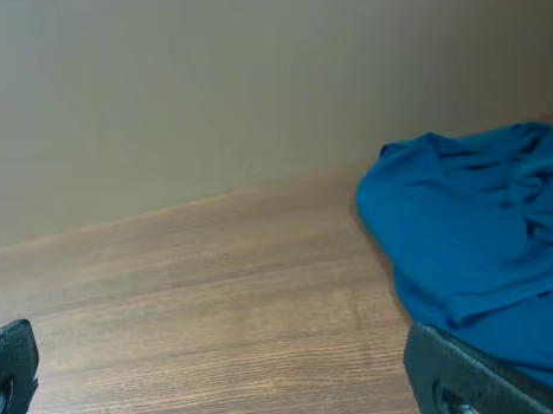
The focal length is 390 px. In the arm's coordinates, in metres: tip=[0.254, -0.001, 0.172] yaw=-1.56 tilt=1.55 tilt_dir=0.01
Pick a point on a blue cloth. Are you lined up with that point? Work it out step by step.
Blue cloth: at (484, 208)
Where the gripper would land if lowered straight down: below the image
Gap right in the image ≈ 0.214 m
Gap up in the image ≈ 0.260 m
Image right, in the arm's axes = (cos(yaw), sin(yaw)) = (cos(-1.56), sin(-1.56)) = (0.011, -1.000)
Image up, in the arm's axes = (-sin(yaw), cos(yaw)) = (1.000, 0.011)
Move = gap right × image right + gap up × image up = 0.214 × (0.011, -1.000) + 0.260 × (1.000, 0.011) = (0.262, -0.211) m
Goal = tip + move = (0.254, -0.001) + (0.262, -0.211) = (0.516, -0.212) m
Length of the move = √(0.262² + (-0.211)²) = 0.336 m
Lined up (within 0.02 m)? 0.336 ≥ 0.02, so no
